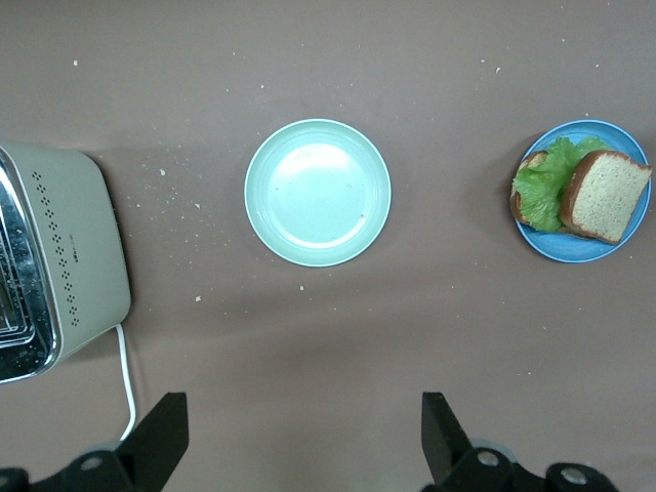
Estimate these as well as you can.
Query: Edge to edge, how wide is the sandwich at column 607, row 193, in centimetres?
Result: Just about 17.1 cm.
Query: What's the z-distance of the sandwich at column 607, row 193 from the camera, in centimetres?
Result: Looks like 50.5 cm.
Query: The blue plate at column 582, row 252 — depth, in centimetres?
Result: Maybe 56.9 cm.
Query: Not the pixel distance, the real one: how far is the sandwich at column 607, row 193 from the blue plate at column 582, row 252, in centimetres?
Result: My estimate is 10.0 cm.
